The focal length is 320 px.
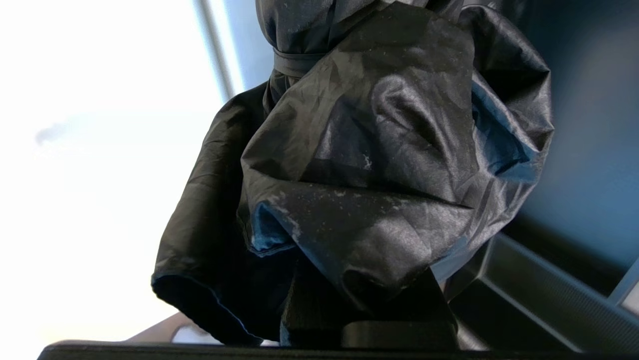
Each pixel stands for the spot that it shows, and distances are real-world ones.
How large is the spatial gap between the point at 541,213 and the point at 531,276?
0.254 metres

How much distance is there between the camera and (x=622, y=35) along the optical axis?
0.334 meters

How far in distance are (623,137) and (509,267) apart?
425 millimetres

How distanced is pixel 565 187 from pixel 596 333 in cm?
31.9

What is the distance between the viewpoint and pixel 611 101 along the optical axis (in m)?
0.362

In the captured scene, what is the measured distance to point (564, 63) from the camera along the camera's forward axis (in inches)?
15.18

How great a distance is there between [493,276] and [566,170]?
413 millimetres

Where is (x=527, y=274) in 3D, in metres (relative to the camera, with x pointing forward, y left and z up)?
(0.671, -0.436, -0.197)

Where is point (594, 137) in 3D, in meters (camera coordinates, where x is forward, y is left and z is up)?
(0.390, -0.337, 0.054)

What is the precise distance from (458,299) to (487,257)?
4.85 inches

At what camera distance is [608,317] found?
52.7 cm

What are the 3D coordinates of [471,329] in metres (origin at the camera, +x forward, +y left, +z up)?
(0.714, -0.337, -0.333)

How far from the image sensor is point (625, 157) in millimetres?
371

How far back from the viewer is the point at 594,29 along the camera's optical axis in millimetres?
350

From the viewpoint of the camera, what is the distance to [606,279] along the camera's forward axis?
0.431m

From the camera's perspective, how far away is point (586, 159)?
407mm

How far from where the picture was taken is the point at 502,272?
729 mm
